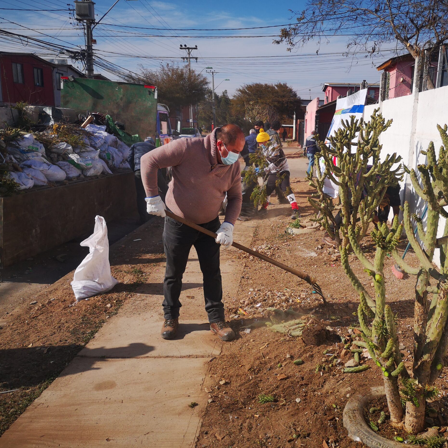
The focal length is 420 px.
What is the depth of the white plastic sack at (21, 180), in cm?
589.8
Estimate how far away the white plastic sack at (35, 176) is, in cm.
627.3
